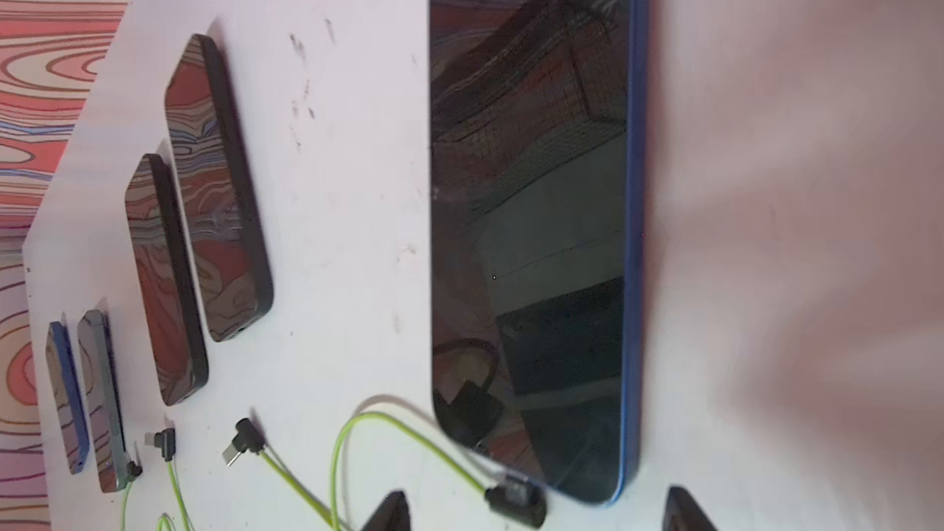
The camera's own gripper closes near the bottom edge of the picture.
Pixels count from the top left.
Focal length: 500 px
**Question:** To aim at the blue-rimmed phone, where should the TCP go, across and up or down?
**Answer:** About 0.4 cm to the left and 3.4 cm up.

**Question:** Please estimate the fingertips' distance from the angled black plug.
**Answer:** It measures 6.5 cm.

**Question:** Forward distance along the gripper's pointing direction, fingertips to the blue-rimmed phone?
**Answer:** The blue-rimmed phone: 7.2 cm.

